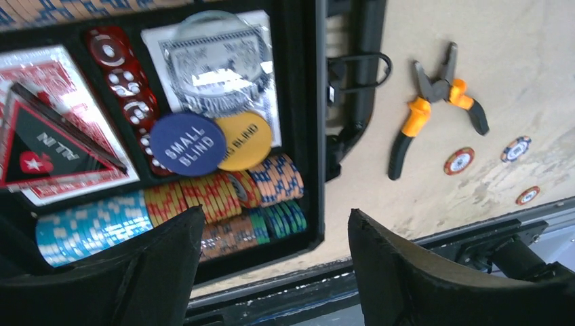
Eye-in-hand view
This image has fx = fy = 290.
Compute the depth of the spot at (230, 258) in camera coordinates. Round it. 26 centimetres.
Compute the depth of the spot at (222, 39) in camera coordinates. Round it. 15 centimetres.
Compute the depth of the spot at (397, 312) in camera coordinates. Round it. 8 centimetres.
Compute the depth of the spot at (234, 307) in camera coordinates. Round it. 39 centimetres.
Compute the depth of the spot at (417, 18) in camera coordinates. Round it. 21 centimetres.
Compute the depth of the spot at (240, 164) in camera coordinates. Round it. 21 centimetres.
